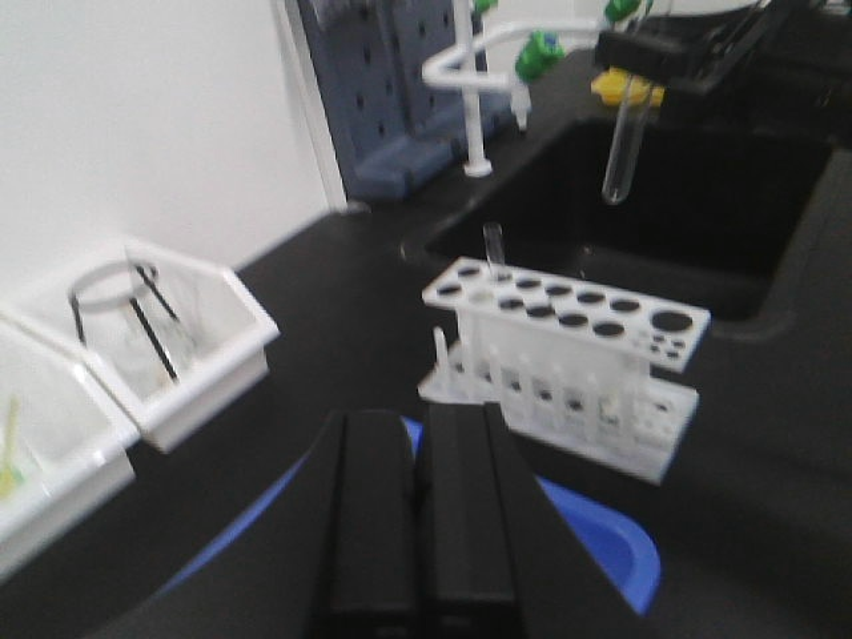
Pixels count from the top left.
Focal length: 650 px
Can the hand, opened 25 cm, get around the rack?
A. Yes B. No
A. Yes

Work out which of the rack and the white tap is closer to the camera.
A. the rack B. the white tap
A. the rack

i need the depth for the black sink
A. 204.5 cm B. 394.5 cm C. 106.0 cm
C. 106.0 cm

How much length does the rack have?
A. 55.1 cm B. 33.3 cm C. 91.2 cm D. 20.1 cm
D. 20.1 cm

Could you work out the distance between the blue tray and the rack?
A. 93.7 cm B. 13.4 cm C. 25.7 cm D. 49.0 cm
B. 13.4 cm

